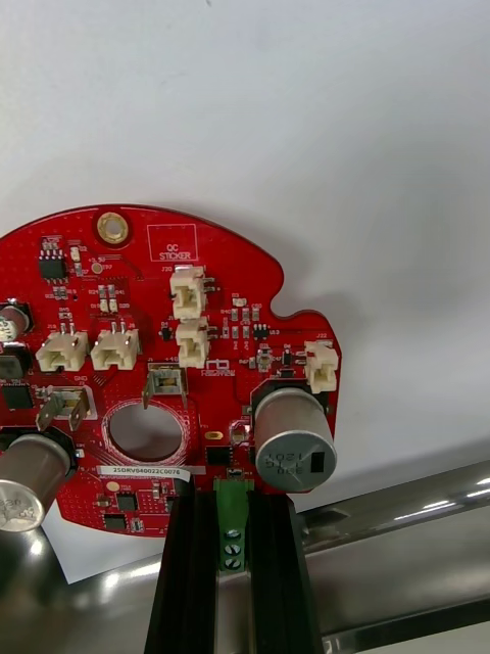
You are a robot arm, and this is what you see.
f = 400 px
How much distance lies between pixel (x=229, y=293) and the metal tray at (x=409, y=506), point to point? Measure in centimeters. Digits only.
9.0

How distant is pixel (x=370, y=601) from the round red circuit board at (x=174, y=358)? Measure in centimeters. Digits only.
8.6

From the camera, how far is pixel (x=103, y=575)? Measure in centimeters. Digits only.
12.7

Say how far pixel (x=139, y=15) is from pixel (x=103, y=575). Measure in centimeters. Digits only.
15.1

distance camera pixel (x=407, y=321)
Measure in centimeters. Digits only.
10.4

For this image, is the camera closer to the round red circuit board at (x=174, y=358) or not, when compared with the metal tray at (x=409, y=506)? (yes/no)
yes

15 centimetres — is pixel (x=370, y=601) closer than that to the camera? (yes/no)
yes

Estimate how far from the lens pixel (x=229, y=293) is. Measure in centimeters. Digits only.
8.3

